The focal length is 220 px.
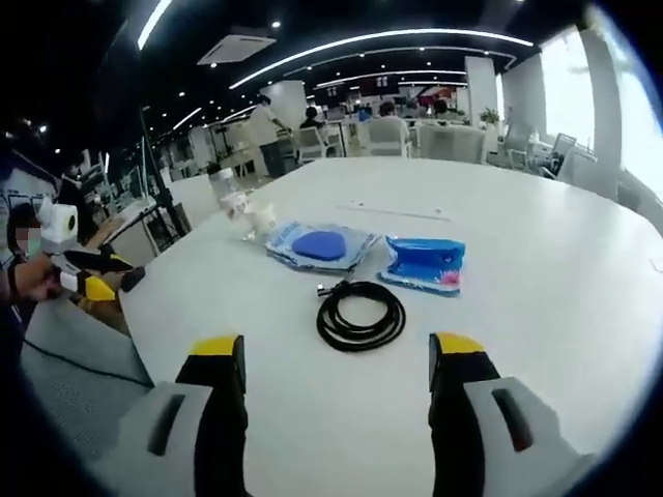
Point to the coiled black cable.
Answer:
(359, 316)

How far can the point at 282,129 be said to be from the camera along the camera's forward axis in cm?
310.9

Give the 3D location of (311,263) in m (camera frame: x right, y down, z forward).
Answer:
(-0.042, 0.033, 0.374)

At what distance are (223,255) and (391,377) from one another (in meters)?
0.436

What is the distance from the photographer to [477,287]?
275 millimetres

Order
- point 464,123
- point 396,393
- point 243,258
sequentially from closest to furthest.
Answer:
point 396,393 < point 243,258 < point 464,123

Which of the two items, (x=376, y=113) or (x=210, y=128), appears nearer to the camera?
(x=376, y=113)

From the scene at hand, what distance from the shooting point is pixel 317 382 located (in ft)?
0.678

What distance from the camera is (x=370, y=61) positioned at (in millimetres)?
4087

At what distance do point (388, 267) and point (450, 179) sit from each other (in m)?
0.522

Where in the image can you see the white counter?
(539, 280)

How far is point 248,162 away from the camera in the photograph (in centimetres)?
485.9

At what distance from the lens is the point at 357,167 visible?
903mm

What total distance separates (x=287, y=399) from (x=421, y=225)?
0.403 meters

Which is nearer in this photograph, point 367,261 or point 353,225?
point 367,261

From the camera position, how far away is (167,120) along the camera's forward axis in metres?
3.725

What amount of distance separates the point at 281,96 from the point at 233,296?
5871mm

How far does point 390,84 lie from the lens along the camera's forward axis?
244.5cm

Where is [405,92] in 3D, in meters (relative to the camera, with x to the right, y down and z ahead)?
(1.736, -3.780, 4.292)
